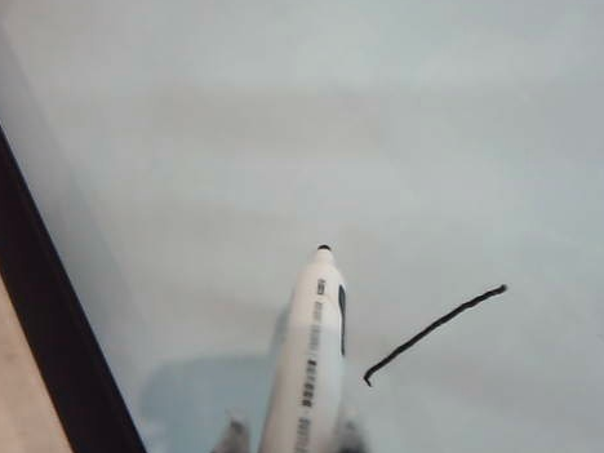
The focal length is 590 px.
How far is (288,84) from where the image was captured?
0.323 m

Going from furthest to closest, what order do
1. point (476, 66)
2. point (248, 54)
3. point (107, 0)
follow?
point (107, 0) > point (248, 54) > point (476, 66)

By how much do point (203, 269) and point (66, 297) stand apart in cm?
14.4

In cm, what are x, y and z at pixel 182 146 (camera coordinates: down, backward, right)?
(-5.0, -36.9, -7.4)

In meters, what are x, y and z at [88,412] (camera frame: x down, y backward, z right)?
(0.115, -0.380, -0.131)

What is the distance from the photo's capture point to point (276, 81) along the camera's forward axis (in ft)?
1.074

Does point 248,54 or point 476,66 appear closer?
point 476,66

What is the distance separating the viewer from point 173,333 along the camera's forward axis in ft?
1.128

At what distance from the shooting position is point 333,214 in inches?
11.50

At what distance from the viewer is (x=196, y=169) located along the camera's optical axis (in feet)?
1.177

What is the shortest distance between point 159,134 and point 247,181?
3.40 inches

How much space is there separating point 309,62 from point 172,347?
0.178 metres

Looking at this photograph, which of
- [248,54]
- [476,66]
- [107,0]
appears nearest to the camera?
[476,66]

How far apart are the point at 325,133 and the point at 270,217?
0.054m

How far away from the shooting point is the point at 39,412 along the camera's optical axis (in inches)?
14.70

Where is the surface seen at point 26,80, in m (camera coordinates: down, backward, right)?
(-0.115, -0.477, -0.215)

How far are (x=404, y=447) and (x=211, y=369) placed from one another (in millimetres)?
121

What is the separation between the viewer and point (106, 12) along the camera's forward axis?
16.57 inches

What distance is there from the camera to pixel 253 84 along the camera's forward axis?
13.29 inches

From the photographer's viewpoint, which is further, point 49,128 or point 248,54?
point 49,128

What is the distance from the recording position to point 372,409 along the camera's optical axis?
24.9cm

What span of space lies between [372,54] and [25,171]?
306 mm
